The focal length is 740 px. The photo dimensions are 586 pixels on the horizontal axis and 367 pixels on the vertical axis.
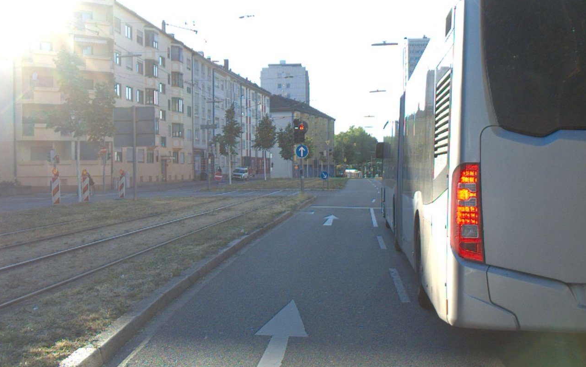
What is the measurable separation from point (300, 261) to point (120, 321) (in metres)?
5.85

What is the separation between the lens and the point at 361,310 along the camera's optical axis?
8.38m

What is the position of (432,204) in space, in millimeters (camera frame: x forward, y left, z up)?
(7328, -1366, -190)

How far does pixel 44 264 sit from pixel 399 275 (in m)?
5.63

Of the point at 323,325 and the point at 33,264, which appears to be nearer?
the point at 323,325

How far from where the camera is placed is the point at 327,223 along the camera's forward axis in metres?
21.5

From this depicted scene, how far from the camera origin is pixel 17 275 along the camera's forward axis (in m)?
10.5

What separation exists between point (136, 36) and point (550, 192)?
69476 millimetres

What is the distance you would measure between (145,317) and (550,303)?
12.7 ft

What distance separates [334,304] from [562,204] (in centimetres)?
385

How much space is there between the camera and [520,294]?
17.2 feet

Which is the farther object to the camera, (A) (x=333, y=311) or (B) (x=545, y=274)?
(A) (x=333, y=311)

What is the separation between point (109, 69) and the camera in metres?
61.9

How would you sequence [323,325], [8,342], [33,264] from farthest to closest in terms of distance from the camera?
[33,264], [323,325], [8,342]

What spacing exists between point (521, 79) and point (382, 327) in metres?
3.13

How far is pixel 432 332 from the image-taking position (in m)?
7.18

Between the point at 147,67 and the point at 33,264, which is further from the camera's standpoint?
the point at 147,67

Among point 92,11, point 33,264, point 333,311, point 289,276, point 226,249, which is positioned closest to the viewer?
point 333,311

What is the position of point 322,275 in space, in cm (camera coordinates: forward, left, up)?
(1102, -44, -128)

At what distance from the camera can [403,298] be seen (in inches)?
355

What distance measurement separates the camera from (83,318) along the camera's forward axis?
7.01 metres

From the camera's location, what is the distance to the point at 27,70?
195 ft

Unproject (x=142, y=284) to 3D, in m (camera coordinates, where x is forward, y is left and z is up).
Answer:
(9.17, 1.86, -1.19)
